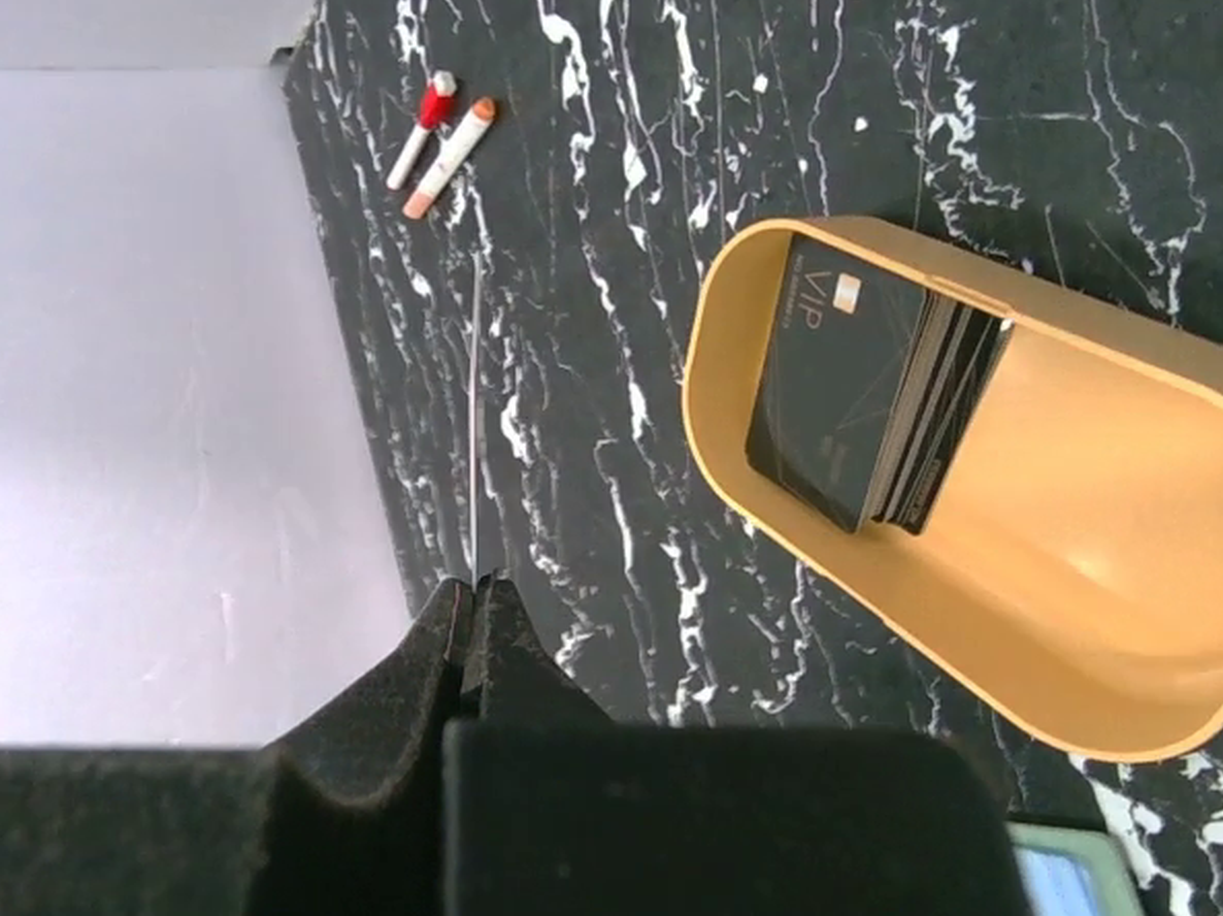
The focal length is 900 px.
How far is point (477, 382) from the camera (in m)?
0.567
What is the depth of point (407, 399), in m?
0.677
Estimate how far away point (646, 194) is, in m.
0.391
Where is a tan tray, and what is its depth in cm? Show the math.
Location: (1135, 564)
Edge pixels: (944, 669), (1084, 296)
Size in pixels = sqrt((1084 - 944)^2 + (669 - 296)^2) = 398 px
Actual size: about 10.7 cm
Distance = focal length * actual size / size in pixels = 900 * 10.7 / 398 = 24.2 cm
